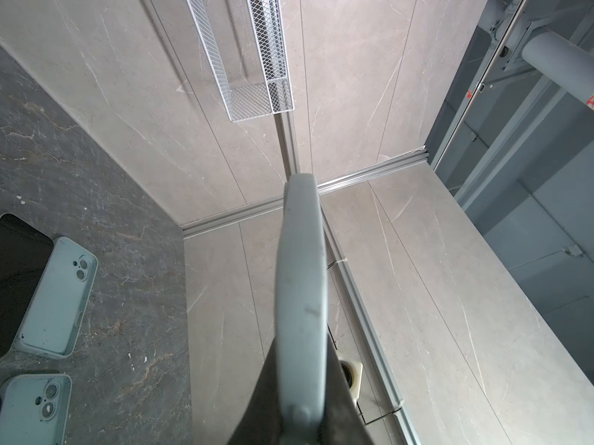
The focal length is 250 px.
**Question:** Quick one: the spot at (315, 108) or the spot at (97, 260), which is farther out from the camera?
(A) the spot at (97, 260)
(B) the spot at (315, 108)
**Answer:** B

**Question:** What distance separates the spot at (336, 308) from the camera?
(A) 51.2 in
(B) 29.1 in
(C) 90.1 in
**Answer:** B

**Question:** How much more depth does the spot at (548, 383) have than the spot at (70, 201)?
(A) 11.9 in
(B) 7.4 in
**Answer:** B

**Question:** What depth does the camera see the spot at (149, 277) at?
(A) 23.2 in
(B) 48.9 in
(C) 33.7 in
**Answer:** A

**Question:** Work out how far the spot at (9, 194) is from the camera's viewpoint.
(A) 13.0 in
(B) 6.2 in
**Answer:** A

